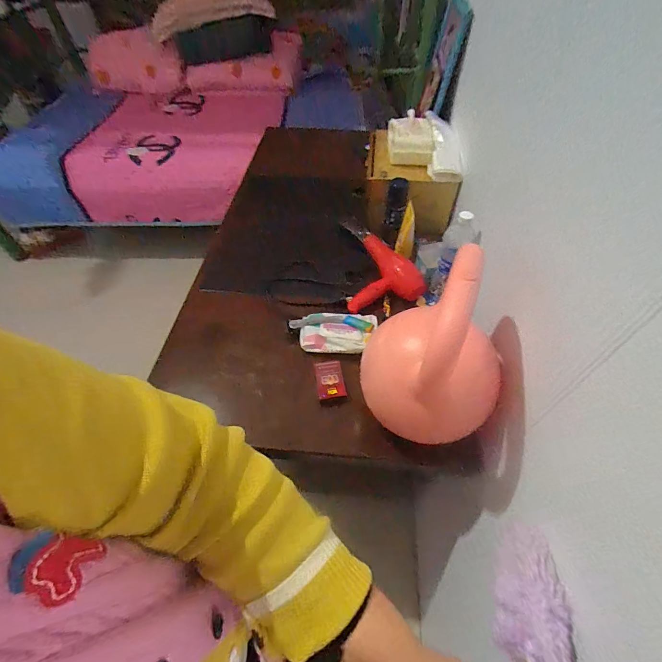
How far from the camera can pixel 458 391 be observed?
62.2 cm

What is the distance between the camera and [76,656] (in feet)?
0.572

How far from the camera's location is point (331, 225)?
3.895ft

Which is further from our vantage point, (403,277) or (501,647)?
(403,277)

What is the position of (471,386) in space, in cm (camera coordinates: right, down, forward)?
(24.5, 9.7, 61.6)

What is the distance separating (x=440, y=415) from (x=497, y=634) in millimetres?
305

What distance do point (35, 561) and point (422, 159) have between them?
44.00 inches

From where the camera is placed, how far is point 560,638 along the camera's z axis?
0.366m

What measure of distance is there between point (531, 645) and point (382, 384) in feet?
1.260

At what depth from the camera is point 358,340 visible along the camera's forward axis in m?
0.808

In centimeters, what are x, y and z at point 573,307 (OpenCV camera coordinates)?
(70.2, -6.9, 102.6)

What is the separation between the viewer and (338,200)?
1.157 metres

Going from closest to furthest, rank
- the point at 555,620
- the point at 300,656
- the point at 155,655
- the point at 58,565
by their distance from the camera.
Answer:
the point at 58,565 < the point at 155,655 < the point at 300,656 < the point at 555,620

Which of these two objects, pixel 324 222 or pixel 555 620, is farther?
pixel 324 222

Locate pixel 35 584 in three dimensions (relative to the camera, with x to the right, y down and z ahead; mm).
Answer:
(-131, 112, 157)

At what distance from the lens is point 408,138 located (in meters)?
1.002

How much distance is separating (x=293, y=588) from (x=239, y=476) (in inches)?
3.63

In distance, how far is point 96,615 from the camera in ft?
0.623

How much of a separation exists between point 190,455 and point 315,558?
0.416 feet

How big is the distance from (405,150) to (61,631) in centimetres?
111.0

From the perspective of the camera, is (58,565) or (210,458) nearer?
(58,565)

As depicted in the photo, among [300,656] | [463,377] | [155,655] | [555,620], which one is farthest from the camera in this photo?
[463,377]

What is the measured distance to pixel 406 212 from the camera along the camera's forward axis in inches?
37.63
